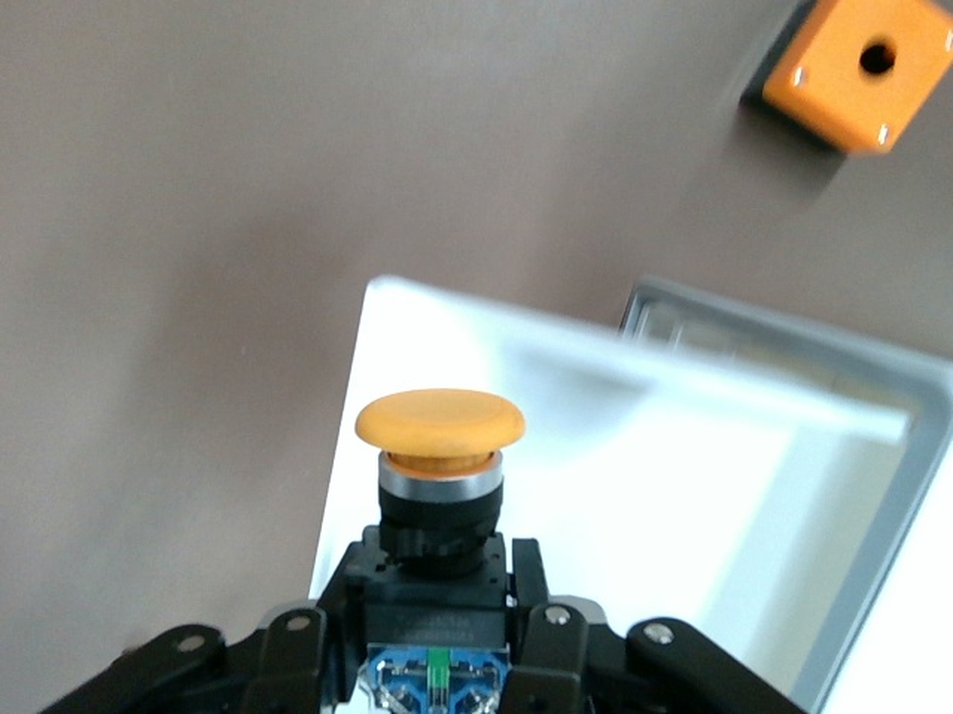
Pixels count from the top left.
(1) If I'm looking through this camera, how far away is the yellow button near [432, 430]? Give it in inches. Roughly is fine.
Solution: 5 in.
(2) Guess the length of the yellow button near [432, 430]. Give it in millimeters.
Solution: 39 mm.
